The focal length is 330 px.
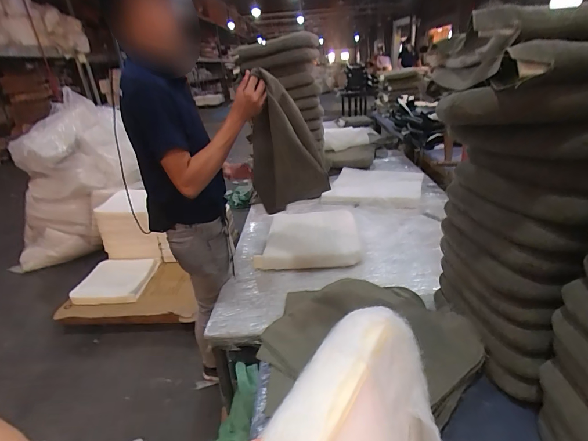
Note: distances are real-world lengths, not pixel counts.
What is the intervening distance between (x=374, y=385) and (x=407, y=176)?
75.40 inches

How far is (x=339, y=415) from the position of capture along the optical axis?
31.0cm

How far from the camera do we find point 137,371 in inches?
70.19

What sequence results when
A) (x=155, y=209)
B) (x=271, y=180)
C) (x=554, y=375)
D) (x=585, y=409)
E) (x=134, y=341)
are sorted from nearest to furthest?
(x=585, y=409) → (x=554, y=375) → (x=271, y=180) → (x=155, y=209) → (x=134, y=341)

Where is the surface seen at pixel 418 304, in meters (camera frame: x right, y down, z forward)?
(0.418, 0.283, 1.108)

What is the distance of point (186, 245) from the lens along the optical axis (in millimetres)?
1197

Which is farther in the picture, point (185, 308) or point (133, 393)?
point (185, 308)

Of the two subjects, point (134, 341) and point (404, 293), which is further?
point (134, 341)

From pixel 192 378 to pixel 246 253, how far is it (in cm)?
71.7

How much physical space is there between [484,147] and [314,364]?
0.669m

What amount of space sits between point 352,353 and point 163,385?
162.5 centimetres

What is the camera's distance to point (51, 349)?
202.8 centimetres

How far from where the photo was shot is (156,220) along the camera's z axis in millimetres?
1222

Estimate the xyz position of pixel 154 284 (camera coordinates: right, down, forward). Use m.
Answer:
(-0.968, 0.444, 2.286)

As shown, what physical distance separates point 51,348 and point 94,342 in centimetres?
27.7

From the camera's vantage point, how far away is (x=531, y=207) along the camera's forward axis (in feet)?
2.095

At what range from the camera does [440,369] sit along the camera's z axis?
0.814 metres

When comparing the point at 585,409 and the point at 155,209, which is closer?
the point at 585,409

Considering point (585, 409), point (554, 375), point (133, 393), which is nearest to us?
point (585, 409)

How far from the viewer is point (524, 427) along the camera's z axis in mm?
719

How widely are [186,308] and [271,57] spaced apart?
59.12 inches

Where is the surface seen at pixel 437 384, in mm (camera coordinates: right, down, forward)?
(337, 384, 774)

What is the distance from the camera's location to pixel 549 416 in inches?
25.88
